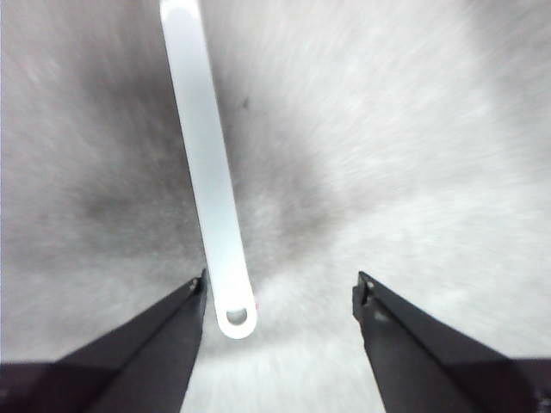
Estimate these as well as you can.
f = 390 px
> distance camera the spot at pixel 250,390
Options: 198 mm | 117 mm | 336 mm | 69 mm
198 mm
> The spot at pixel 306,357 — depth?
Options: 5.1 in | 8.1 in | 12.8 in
8.1 in
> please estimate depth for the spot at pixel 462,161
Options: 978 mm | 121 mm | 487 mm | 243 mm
243 mm
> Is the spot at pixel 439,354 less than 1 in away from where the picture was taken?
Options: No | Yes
No
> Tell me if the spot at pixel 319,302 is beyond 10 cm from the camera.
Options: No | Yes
Yes
